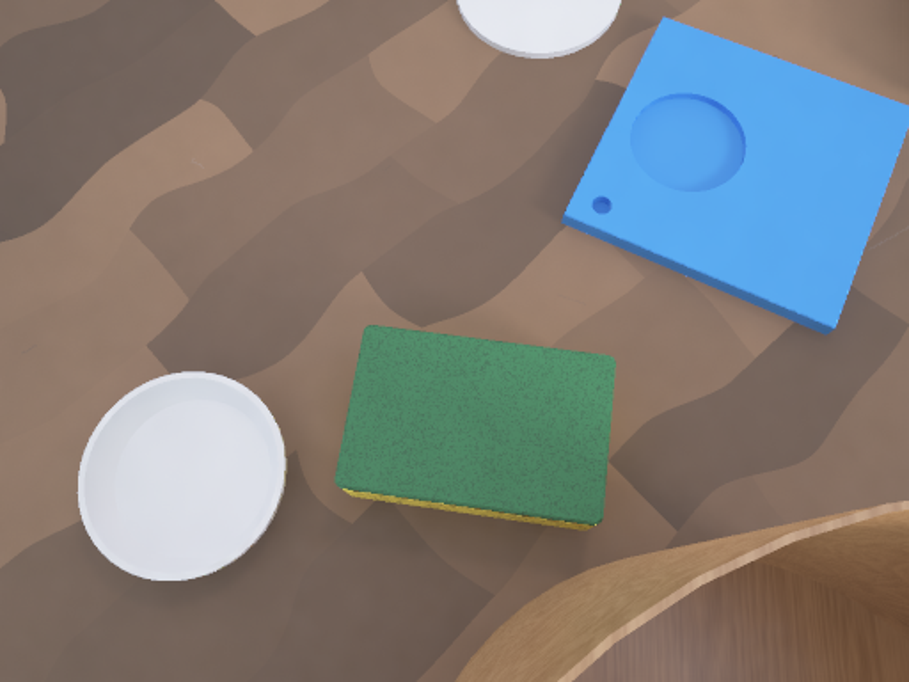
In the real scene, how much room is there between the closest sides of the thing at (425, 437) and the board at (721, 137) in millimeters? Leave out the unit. 61
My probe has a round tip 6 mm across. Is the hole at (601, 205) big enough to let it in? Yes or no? Yes
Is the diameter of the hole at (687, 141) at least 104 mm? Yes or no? No
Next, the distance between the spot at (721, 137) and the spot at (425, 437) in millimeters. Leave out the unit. 203
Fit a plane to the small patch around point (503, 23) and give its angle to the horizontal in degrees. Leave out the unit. 0
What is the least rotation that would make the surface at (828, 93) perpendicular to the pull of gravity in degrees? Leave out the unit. 0
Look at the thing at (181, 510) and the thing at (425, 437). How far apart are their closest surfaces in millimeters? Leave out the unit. 23
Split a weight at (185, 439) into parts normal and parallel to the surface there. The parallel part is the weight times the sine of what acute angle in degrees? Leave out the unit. 0
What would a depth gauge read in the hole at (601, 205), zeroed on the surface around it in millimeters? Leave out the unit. 5
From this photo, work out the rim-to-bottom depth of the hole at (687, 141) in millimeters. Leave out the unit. 4
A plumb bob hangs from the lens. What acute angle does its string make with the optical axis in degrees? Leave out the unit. 18
